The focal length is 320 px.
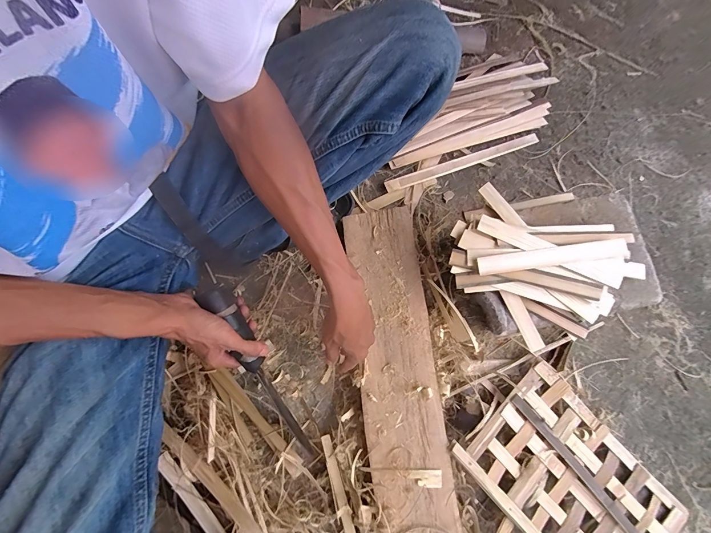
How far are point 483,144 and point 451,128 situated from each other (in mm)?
83

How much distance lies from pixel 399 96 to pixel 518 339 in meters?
0.476

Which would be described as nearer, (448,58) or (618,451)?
(448,58)

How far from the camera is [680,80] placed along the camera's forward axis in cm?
71.6

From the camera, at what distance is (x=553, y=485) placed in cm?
52.8

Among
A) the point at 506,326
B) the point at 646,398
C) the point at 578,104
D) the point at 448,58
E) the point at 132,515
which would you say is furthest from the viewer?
the point at 578,104

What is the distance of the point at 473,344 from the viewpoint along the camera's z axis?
1.870 feet

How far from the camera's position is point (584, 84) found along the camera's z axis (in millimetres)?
713

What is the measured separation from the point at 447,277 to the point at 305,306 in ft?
0.905

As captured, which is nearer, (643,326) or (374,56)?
(374,56)

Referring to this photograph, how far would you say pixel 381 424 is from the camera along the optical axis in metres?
0.517

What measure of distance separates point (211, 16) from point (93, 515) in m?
0.464

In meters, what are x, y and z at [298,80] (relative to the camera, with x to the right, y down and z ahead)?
(-0.057, -0.188, 0.328)

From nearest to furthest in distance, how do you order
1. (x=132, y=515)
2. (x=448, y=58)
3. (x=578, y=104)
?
(x=448, y=58), (x=132, y=515), (x=578, y=104)

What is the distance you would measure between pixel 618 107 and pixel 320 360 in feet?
2.703

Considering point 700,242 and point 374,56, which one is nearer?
point 374,56

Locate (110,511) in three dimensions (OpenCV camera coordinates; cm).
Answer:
(-25.6, 25.6, 33.9)

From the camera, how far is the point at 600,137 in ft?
2.267

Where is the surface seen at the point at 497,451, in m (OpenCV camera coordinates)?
(0.231, 0.299, 0.525)

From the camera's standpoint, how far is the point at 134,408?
1.228ft

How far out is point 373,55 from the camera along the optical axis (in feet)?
0.998

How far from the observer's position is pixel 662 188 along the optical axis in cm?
66.3

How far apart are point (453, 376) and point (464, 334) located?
0.253 feet
